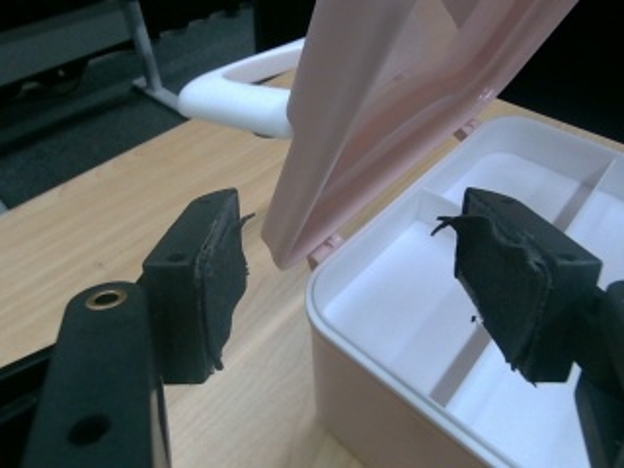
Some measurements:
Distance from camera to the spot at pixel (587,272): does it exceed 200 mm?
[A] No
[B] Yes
A
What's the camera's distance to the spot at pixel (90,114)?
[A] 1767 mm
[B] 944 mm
A
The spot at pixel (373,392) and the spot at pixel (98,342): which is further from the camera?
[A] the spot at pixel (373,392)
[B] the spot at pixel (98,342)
A
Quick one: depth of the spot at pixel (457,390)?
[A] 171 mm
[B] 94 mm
A
